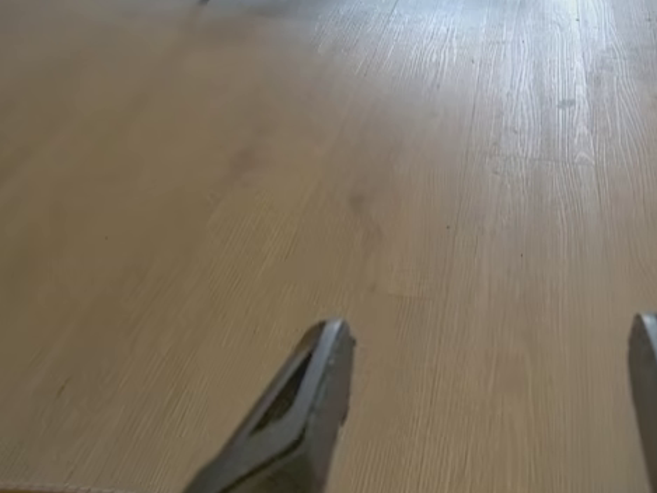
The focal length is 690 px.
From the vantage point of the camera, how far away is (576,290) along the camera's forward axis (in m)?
0.716

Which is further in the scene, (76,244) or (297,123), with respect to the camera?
(297,123)

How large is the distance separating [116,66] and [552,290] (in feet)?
2.557

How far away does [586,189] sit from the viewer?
85.1cm

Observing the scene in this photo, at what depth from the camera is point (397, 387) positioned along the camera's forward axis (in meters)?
0.642

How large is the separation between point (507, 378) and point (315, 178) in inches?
15.17

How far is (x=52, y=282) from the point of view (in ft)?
2.590

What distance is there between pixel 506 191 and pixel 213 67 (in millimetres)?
531

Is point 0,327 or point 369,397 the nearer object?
point 369,397

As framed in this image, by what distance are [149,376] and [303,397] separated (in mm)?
612

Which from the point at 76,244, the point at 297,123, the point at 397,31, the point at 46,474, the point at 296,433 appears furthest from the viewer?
the point at 397,31

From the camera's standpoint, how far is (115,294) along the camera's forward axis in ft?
2.509

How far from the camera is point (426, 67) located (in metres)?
1.123

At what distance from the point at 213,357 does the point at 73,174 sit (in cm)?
37.1

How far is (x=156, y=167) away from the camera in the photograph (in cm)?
94.1

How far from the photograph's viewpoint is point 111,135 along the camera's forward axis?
1.004 meters

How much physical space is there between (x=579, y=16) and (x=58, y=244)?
0.992 metres

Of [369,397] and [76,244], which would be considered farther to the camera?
[76,244]

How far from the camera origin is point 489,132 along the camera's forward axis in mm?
965

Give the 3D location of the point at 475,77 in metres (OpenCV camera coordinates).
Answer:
(0.234, -0.272, 1.095)

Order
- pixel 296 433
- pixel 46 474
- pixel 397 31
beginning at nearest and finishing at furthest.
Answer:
pixel 296 433 < pixel 46 474 < pixel 397 31

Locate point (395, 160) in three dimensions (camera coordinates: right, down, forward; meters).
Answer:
(0.089, -0.113, 0.925)

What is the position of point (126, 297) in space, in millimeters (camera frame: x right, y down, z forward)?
(-197, 51, 760)
